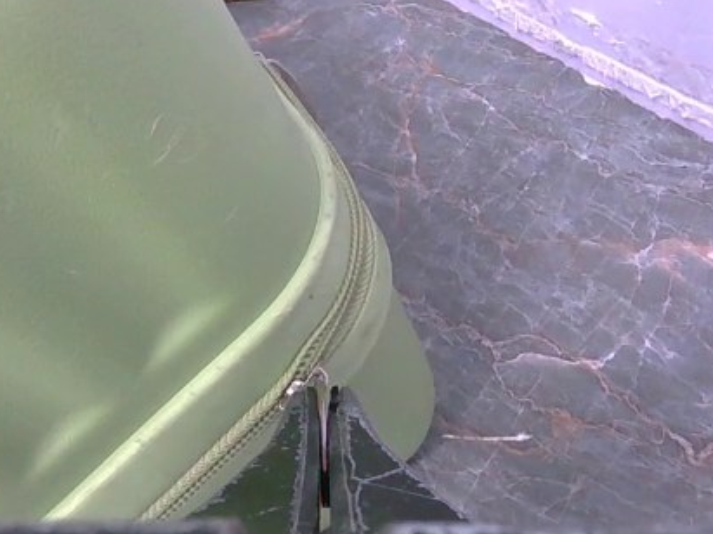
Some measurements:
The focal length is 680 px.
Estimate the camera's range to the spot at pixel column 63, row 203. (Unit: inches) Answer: 4.5 in
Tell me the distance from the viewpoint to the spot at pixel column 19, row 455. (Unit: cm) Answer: 12.9 cm
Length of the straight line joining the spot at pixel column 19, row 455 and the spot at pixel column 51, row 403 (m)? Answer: 0.013 m
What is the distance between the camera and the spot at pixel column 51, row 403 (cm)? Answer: 12.8 cm
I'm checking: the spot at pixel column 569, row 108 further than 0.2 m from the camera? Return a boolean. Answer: true
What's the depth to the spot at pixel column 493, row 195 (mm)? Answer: 317 mm
